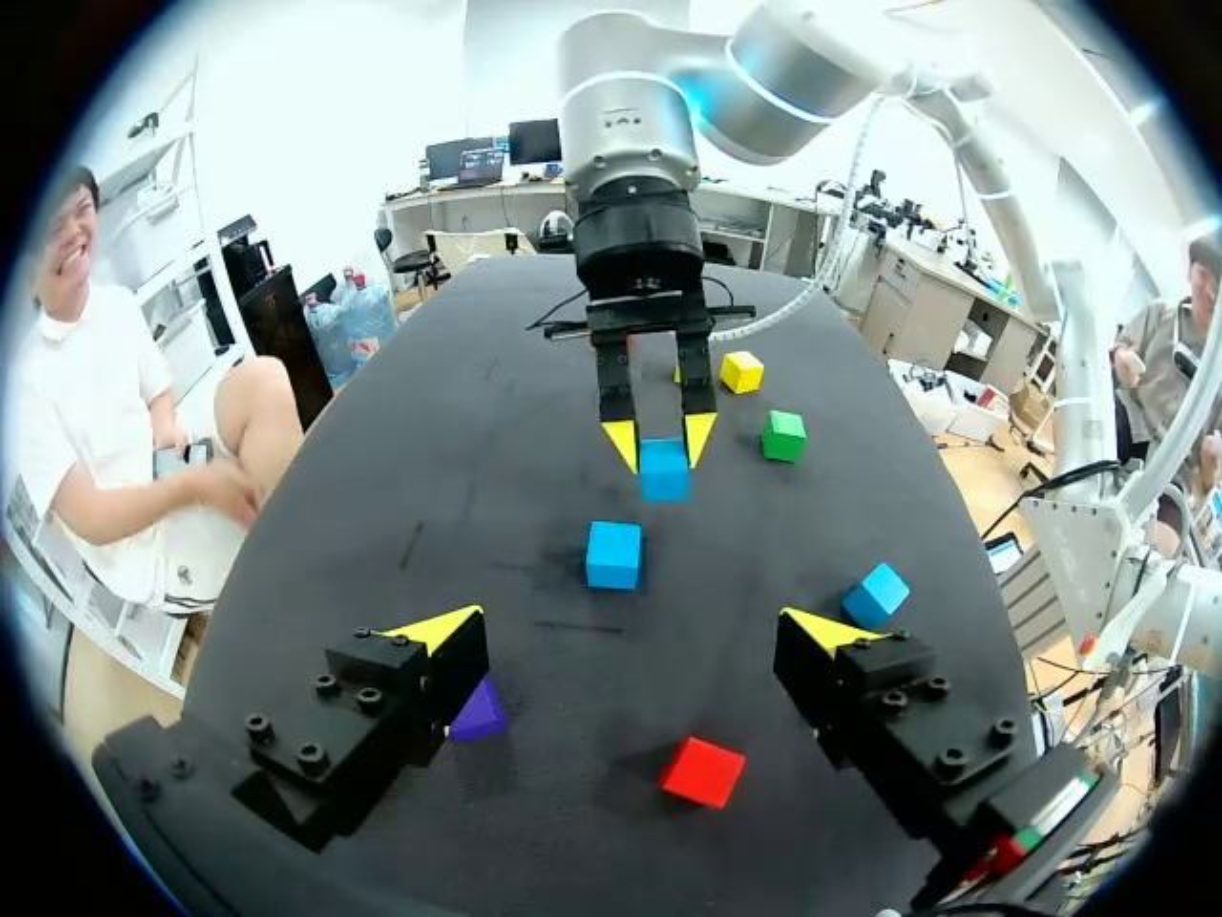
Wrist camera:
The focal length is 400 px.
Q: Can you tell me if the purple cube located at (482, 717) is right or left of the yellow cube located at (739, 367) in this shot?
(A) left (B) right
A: (A)
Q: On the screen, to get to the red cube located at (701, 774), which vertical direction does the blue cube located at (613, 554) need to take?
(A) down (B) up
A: (A)
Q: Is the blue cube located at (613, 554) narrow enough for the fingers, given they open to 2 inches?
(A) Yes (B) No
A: (A)
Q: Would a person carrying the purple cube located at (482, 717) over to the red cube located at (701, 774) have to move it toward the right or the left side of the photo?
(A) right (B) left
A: (A)
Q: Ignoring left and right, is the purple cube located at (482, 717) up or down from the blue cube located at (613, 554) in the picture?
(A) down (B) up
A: (A)
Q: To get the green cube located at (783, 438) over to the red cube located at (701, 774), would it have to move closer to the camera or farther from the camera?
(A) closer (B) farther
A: (A)
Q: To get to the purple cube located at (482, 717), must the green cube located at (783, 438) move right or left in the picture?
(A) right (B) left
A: (B)
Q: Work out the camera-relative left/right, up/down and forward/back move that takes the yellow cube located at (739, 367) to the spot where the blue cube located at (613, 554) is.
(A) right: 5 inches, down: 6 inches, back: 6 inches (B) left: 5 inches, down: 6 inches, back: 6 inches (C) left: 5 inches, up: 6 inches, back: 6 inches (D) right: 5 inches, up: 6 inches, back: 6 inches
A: (B)
